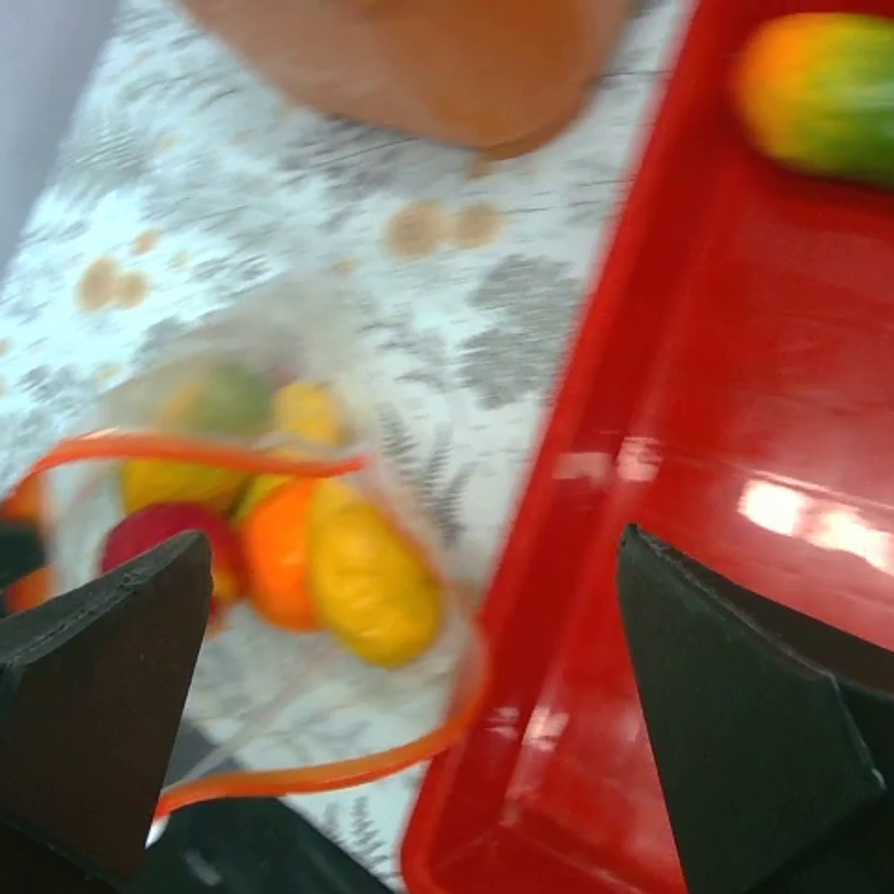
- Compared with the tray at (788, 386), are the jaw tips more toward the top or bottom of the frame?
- bottom
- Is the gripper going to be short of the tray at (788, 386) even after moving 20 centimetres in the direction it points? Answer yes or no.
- no
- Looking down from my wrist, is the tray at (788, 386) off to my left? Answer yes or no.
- no
